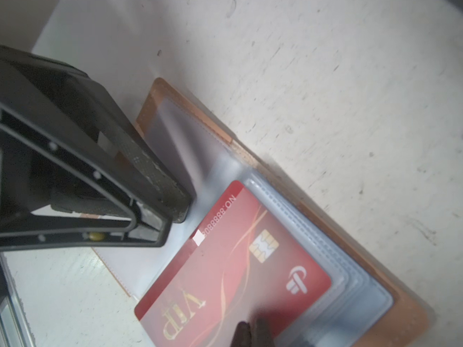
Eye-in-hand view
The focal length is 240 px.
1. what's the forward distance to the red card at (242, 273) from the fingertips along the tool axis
approx. 1.5 centimetres
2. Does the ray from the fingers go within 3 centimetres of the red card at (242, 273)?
yes
